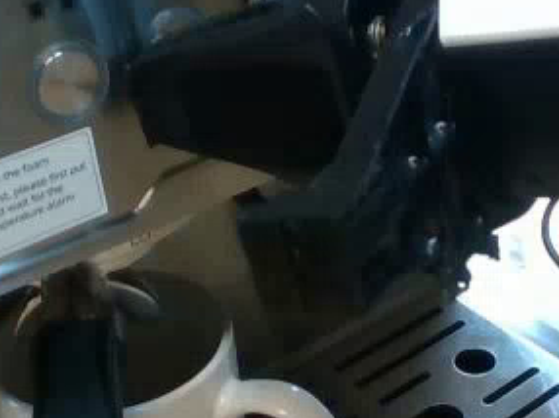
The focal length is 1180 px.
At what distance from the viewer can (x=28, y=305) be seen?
38.4 cm

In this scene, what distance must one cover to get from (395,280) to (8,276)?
125 millimetres

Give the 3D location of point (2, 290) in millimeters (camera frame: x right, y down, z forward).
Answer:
(-66, 20, 296)

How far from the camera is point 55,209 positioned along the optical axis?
0.970ft

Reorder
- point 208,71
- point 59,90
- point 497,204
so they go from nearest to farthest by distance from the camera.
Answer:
point 497,204 → point 208,71 → point 59,90

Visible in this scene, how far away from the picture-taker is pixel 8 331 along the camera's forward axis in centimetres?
39.8

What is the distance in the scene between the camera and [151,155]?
1.006ft

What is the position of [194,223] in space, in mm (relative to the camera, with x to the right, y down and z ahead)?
(-32, 6, 461)

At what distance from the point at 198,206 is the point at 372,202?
133 millimetres

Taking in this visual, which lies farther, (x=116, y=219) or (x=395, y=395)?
(x=395, y=395)

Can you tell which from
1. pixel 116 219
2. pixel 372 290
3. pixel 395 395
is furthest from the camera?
pixel 395 395

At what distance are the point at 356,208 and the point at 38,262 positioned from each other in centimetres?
12.9

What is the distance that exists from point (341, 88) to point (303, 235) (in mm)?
57

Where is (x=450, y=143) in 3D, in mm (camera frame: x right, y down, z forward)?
(32, -12, 219)

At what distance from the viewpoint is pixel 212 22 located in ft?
0.937

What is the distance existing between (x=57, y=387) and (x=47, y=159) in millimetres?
60

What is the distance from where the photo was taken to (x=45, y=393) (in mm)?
306

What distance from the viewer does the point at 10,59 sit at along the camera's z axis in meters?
0.273

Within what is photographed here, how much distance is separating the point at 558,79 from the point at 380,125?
0.035 m

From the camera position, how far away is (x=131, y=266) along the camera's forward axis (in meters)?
0.417

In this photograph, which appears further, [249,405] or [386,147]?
[249,405]

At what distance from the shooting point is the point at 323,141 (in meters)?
0.249

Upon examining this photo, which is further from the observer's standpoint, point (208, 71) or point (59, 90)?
point (59, 90)
